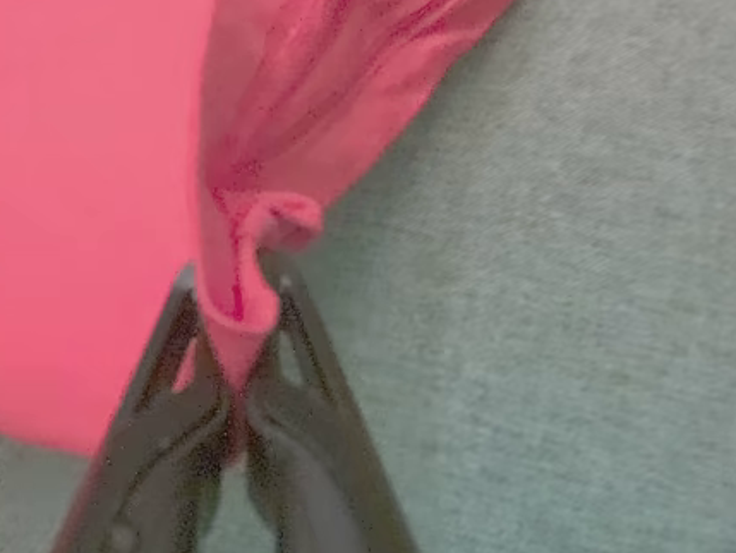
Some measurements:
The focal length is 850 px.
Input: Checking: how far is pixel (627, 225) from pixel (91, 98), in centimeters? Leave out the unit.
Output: 11.8
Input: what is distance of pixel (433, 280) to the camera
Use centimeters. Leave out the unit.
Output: 18.0
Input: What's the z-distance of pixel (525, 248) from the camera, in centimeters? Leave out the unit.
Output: 18.2
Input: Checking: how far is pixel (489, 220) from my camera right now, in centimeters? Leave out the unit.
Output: 18.4
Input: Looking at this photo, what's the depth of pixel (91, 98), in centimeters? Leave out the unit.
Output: 18.3
